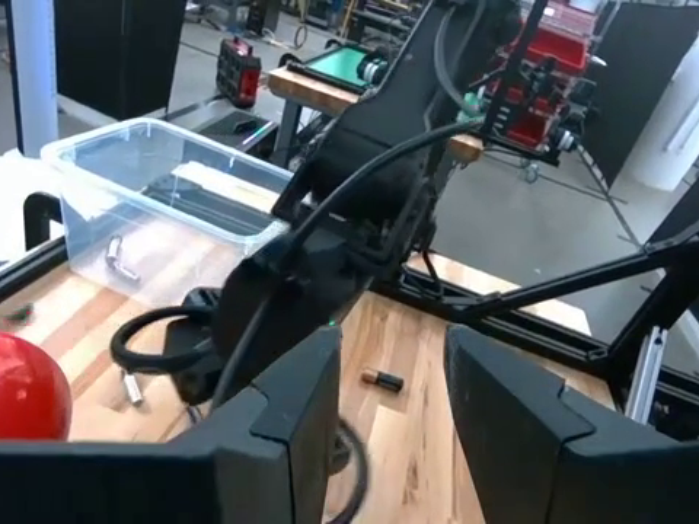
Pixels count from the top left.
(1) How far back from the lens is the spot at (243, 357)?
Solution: Approx. 0.8 ft.
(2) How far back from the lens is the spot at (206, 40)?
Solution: Approx. 16.6 ft.
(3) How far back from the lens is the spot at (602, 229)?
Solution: Approx. 13.1 ft.
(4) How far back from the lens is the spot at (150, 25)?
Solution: Approx. 9.3 ft.
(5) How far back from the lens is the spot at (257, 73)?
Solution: Approx. 12.1 ft.
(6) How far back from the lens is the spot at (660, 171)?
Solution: Approx. 15.0 ft.
